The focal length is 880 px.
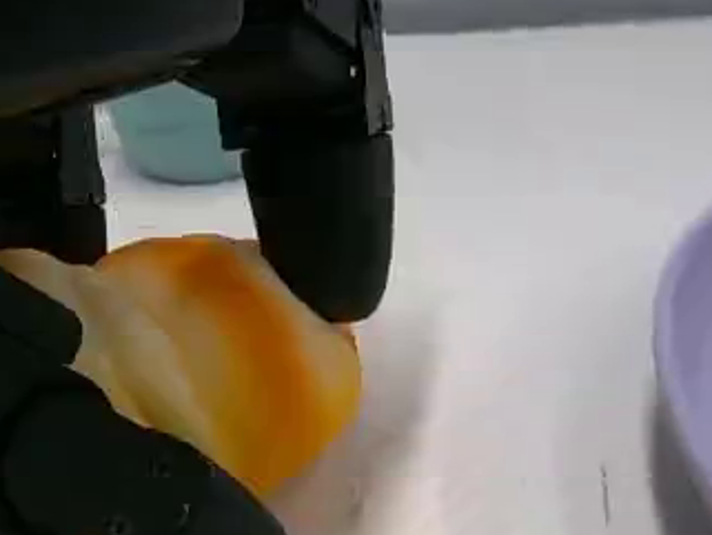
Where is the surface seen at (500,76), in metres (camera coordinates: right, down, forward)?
(0.052, -0.070, 0.329)

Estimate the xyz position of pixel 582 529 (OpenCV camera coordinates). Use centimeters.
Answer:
(3.7, 4.3, 14.9)

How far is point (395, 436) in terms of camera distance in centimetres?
17.3

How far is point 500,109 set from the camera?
302 millimetres

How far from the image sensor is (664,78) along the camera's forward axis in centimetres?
30.8

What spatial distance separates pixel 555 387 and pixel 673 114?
13.8cm

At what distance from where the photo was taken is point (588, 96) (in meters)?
0.302

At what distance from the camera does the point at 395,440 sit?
172 millimetres

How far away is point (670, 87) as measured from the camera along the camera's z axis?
0.983 feet

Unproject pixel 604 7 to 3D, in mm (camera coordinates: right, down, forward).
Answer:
(107, -113, 394)

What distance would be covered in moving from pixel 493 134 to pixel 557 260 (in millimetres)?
79

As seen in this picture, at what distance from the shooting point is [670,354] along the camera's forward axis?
0.149 meters

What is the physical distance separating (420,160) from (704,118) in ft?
0.282

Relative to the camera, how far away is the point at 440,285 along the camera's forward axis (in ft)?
0.706

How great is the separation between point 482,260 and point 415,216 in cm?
3.0

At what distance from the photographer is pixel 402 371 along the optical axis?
18.9 cm

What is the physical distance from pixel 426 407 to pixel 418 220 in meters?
0.076
